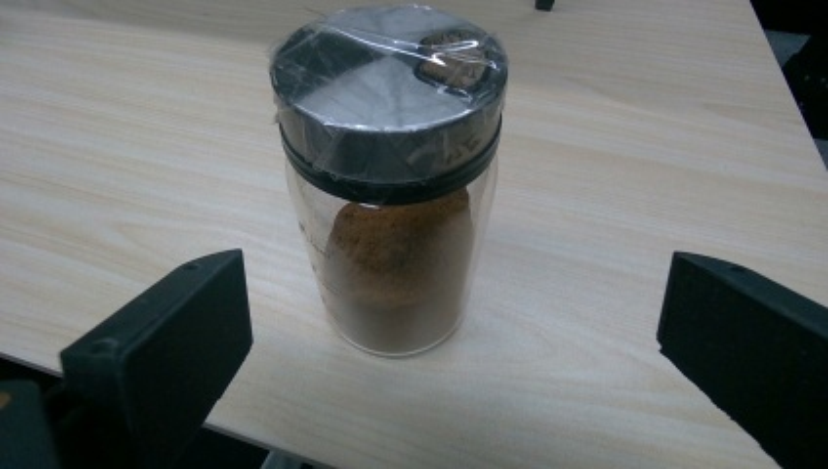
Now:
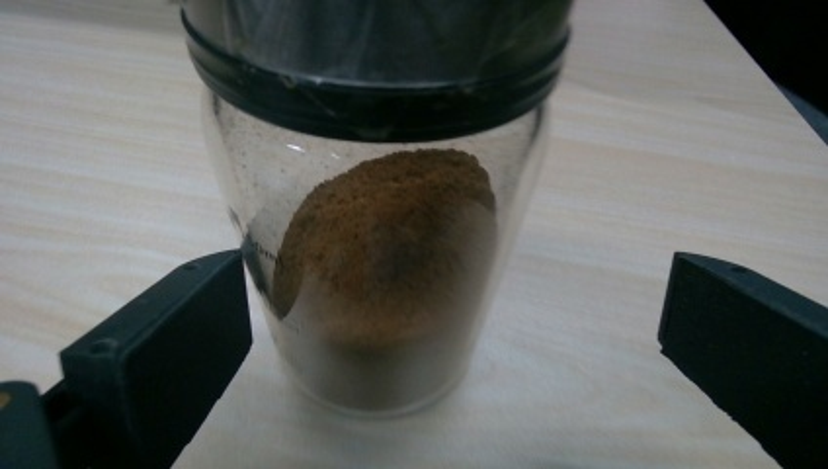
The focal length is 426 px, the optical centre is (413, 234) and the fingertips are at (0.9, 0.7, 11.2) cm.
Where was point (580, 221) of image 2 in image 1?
[566, 220]
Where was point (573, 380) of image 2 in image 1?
[534, 346]
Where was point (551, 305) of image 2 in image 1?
[528, 288]
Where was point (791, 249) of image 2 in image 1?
[749, 253]
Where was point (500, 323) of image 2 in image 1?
[487, 298]
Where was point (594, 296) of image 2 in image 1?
[565, 282]
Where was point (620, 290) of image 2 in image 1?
[588, 278]
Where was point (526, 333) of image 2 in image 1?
[505, 306]
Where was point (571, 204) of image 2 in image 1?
[561, 204]
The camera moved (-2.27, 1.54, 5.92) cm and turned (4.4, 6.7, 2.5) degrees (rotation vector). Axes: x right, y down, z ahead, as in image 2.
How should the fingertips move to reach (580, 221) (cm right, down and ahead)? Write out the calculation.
In image 1: (566, 220)
Lens distortion: small
Without the rotation = (566, 220) rotated by (-4.4, -6.7, -2.5) degrees = (512, 247)
Shift in x = 512 − 580 = -68 px
Pixels from centre = 512 − 413 = 99 px
Depth = (focal length × move right − pixels from centre × move ahead) / shift = (426 × (-2.27) − 99 × 5.92) / (-68) = (-967.02 − 586.08) / (-68) = -1553.1 / (-68) = 22.8 cm
Right of the camera = (x − centre x) × depth / focal length = (580 − 413) × 22.8 / 426 = 8.9 cm
Down from the camera = (y − centre y) × depth / focal length = (221 − 234) × 22.8 / 426 = -0.7 cm
Offset = (right, down, depth) − fingertips = (8.9, -0.7, 22.8) − (0.9, 0.7, 11.2) = (8.0, -1.4, 11.6) cm
Is that point where the fingertips would close? no
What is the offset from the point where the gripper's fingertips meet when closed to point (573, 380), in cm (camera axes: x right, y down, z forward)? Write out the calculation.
In image 1: (534, 346)
Lens distortion: small
Without the rotation = (534, 346) rotated by (-4.4, -6.7, -2.5) degrees = (489, 374)
Shift in x = 489 − 573 = -84 px
Pixels from centre = 489 − 413 = 76 px
Depth = (focal length × move right − pixels from centre × move ahead) / shift = (426 × (-2.27) − 76 × 5.92) / (-84) = (-967.02 − 449.92) / (-84) = -1416.94 / (-84) = 16.9 cm
Right of the camera = (x − centre x) × depth / focal length = (573 − 413) × 16.9 / 426 = 6.3 cm
Down from the camera = (y − centre y) × depth / focal length = (380 − 234) × 16.9 / 426 = 5.8 cm
Offset = (right, down, depth) − fingertips = (6.3, 5.8, 16.9) − (0.9, 0.7, 11.2) = (5.4, 5.1, 5.7) cm
Is that point where the fingertips would close? no
